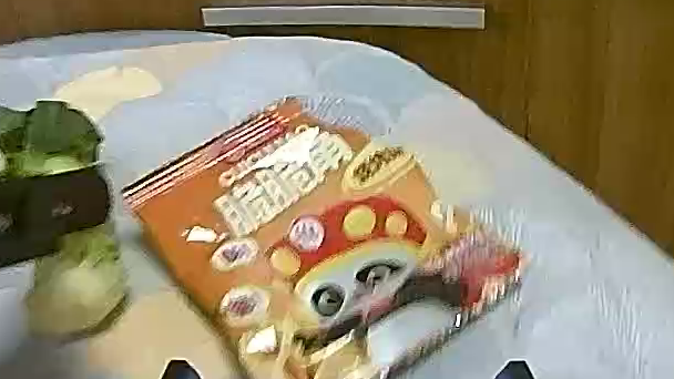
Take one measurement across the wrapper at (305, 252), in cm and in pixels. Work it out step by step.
Real span ≈ 8.3 cm
Edge pixels: (207, 320), (427, 169)
Span in pixels = √((427 − 207)² + (320 − 169)²) = 267 px
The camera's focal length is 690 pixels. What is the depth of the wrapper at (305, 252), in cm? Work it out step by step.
Depth = focal length × real span / span in pixels = 690 × 8.3 / 267 = 21.4 cm
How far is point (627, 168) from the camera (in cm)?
36.5
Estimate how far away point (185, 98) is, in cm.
28.3
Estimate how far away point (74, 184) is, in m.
0.19
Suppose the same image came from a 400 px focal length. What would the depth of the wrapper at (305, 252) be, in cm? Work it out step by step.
Depth = focal length × real span / span in pixels = 400 × 8.3 / 267 = 12.4 cm
